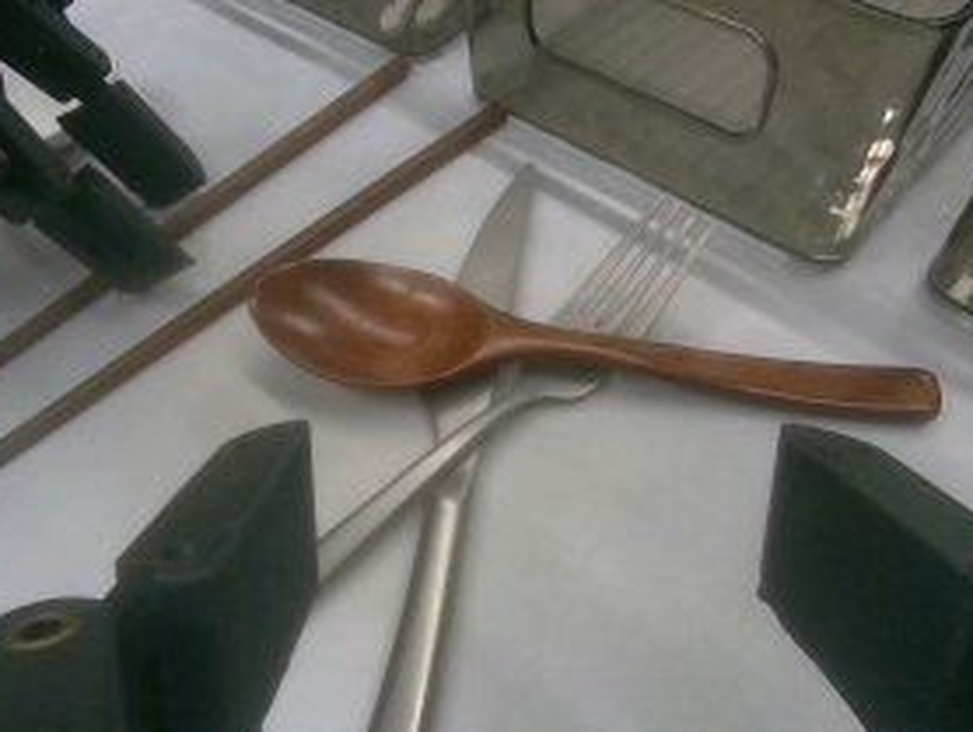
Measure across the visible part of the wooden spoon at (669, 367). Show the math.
Real span ≈ 18.0 cm
Edge pixels: (255, 308), (941, 406)
Span in the image = √((941 − 255)² + (406 − 308)²) = 693 px
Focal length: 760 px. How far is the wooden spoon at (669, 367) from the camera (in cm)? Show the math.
Distance = focal length × real span ÷ span in the image = 760 × 18.0 ÷ 693 = 19.7 cm
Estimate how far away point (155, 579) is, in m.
0.067
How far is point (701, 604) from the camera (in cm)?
17.5
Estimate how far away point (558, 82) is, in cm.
24.9
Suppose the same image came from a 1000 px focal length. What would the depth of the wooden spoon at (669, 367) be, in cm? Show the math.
Distance = focal length × real span ÷ span in the image = 1000 × 18.0 ÷ 693 = 26.0 cm
